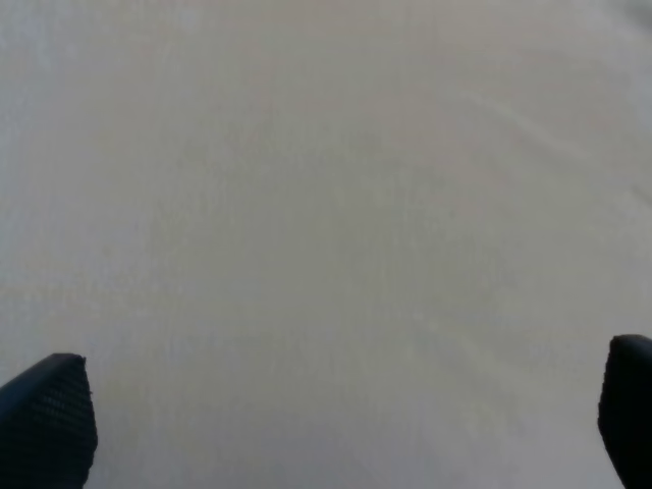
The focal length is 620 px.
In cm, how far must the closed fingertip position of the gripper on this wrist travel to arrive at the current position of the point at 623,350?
5.0

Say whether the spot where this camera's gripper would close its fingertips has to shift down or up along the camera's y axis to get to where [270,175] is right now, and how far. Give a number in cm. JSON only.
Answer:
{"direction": "up", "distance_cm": 7.8}

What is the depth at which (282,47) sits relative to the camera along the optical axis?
51.6 cm

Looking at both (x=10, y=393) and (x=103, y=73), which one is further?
(x=103, y=73)

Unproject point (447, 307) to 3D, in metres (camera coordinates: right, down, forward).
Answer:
(0.076, 0.039, 0.399)

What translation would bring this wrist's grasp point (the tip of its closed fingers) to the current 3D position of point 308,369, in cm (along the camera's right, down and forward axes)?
(-1.6, 4.6, 25.2)

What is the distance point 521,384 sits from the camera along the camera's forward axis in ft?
1.23

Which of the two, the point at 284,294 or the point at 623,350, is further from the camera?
the point at 284,294

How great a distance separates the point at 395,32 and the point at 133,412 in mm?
371

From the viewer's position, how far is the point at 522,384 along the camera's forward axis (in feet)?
1.23

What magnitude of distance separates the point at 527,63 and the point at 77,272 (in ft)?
1.27

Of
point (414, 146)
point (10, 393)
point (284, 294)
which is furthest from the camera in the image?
point (414, 146)

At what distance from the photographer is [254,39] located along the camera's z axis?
51.9 cm

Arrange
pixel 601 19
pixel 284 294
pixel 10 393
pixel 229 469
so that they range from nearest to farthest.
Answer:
1. pixel 10 393
2. pixel 229 469
3. pixel 284 294
4. pixel 601 19

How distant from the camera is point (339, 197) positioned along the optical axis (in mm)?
440

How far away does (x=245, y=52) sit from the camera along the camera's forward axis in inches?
20.06

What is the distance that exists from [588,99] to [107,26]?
39.4 centimetres

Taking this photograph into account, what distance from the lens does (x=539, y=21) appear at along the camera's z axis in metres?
0.55

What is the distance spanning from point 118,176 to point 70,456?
1.160ft

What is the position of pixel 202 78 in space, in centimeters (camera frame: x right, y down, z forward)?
(-10.0, -13.1, 49.1)

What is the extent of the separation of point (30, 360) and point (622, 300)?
14.58 inches

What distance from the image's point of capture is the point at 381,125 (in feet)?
1.57

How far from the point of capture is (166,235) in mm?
416

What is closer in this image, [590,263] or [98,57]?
[590,263]

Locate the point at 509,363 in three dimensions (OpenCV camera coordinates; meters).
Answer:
(0.110, 0.071, 0.381)

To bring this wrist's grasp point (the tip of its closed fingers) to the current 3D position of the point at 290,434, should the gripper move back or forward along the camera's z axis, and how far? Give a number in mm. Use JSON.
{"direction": "forward", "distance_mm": 232}

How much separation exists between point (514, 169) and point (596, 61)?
0.15m
